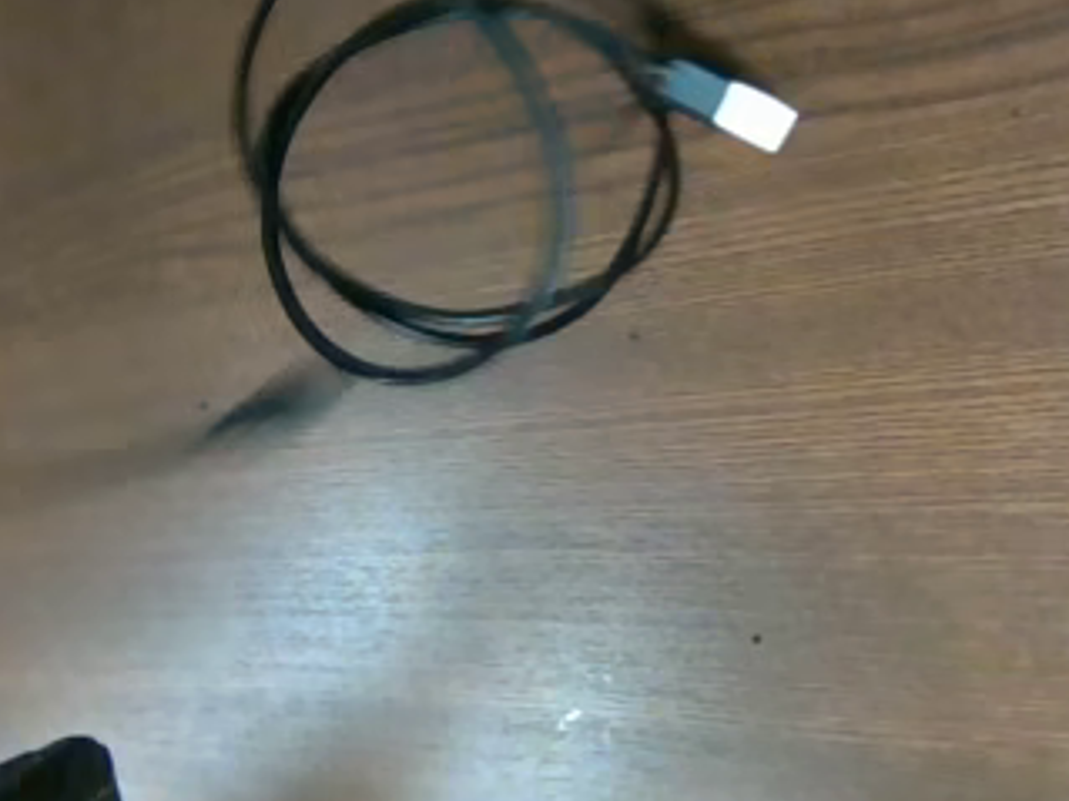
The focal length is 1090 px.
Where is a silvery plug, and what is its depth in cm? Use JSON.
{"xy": [748, 115], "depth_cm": 27.1}
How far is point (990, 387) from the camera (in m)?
0.27
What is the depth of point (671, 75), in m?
0.27
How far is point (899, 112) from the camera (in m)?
0.26
